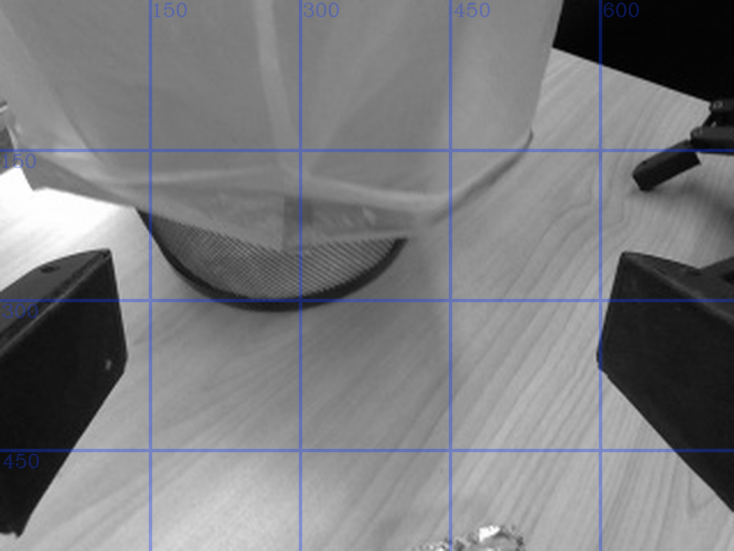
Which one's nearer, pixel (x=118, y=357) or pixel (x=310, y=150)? Pixel (x=118, y=357)
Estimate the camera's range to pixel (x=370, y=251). Approximately 310 mm
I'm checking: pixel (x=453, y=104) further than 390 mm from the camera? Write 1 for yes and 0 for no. 0
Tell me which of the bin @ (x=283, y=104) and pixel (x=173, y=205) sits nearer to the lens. The bin @ (x=283, y=104)
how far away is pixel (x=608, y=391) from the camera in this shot Approximately 292 mm
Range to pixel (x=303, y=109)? Approximately 162 mm
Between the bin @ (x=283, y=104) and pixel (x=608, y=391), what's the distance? Approximately 243 mm
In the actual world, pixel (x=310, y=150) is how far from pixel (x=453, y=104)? Approximately 51 mm
